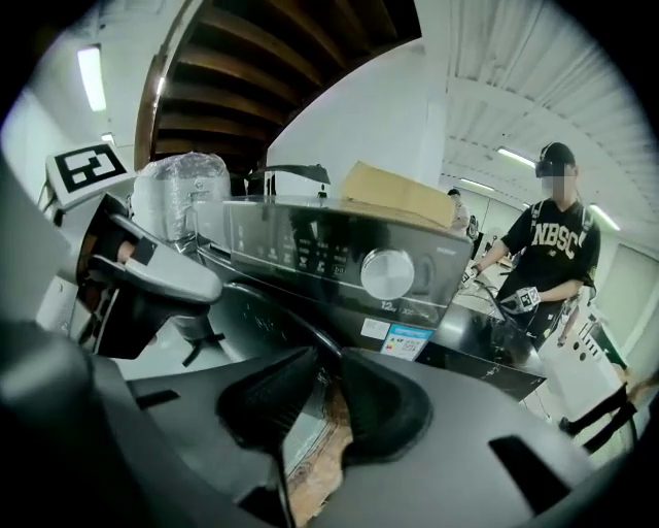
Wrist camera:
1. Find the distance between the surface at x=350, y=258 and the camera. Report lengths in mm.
Estimated at 195 mm.
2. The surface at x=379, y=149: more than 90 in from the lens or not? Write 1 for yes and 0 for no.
0
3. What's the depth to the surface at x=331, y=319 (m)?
Roughly 0.239 m.
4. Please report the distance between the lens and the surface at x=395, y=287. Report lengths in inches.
It's roughly 6.9 in from the lens.
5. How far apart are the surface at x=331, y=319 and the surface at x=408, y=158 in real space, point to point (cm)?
roughly 141.8 cm
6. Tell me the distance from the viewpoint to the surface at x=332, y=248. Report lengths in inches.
I'd estimate 7.8 in.
